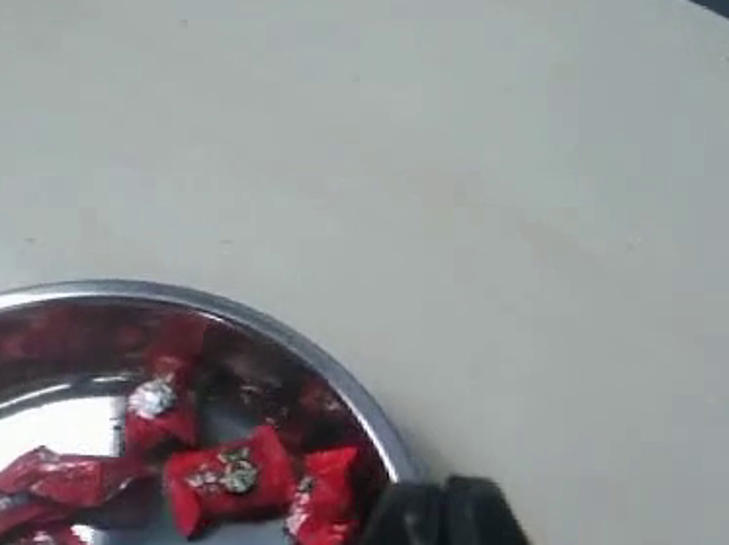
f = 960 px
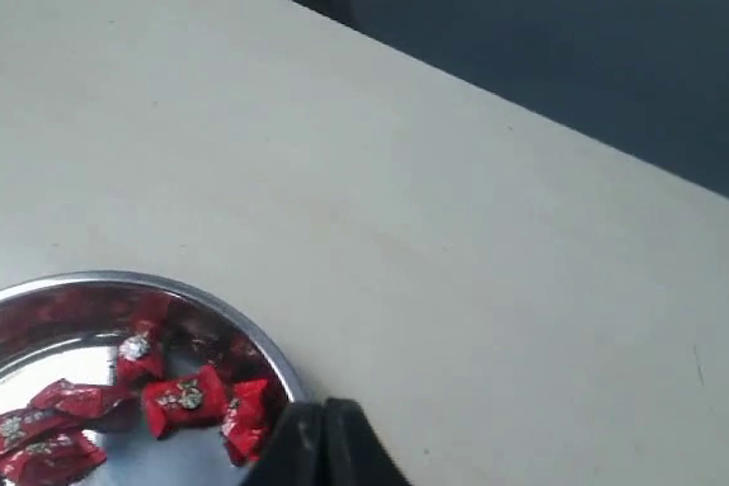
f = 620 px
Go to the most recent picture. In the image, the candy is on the left.
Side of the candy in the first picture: left.
